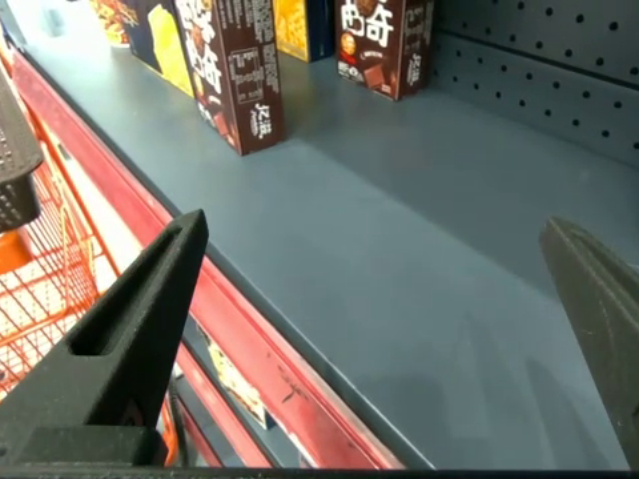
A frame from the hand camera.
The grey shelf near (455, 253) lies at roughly 27 centimeters from the camera.
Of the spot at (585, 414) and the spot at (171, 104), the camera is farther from the spot at (171, 104).
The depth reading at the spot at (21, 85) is 56 centimeters.
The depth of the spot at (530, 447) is 19 centimeters.
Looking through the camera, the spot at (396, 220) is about 30 centimeters away.
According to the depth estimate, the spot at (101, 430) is 6 centimeters from the camera.
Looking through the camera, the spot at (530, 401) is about 20 centimeters away.
